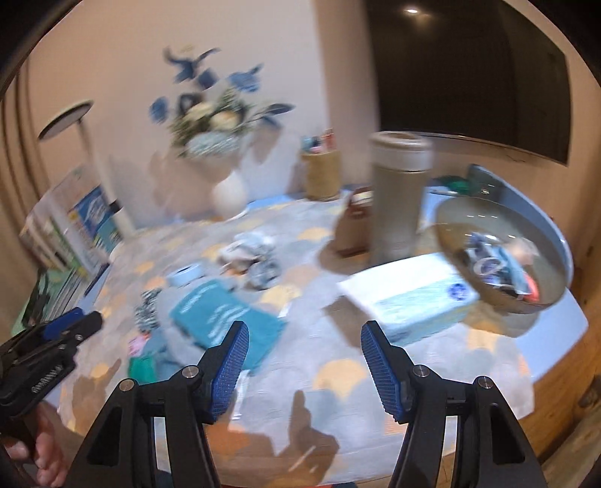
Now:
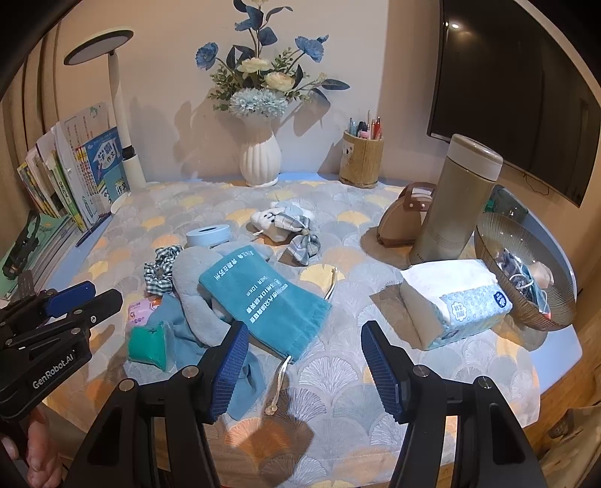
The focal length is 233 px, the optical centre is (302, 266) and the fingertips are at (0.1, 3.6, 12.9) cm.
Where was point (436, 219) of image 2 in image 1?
[378, 223]
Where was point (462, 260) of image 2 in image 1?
[410, 258]
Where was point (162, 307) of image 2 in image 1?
[151, 339]
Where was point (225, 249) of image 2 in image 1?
[192, 286]
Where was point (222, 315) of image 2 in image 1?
[195, 341]
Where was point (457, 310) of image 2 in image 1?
[396, 313]
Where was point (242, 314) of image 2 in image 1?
[205, 339]
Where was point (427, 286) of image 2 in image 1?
[364, 293]
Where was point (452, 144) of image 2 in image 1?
[371, 146]
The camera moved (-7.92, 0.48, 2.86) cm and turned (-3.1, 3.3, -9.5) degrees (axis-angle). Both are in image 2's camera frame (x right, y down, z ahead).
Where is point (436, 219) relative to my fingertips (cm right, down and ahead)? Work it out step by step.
Same point in image 1: (378, 223)
Lens distortion: too large to triangulate
Depth by eye ≈ 24.5 cm
Right of the camera ≈ 16.2 cm
Down from the camera ≈ -5.7 cm
Offset = (right, down, depth) − fingertips = (16.2, -5.7, 24.5) − (0.1, 3.6, 12.9) = (16.1, -9.3, 11.6) cm
Would closing now pinch that exact spot? no
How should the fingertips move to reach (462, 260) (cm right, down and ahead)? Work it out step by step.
Same point in image 1: (410, 258)
Lens distortion: too large to triangulate
Depth by eye ≈ 24.5 cm
Right of the camera ≈ 20.2 cm
Down from the camera ≈ -0.7 cm
Offset = (right, down, depth) − fingertips = (20.2, -0.7, 24.5) − (0.1, 3.6, 12.9) = (20.1, -4.3, 11.6) cm
Would closing now pinch that exact spot? no
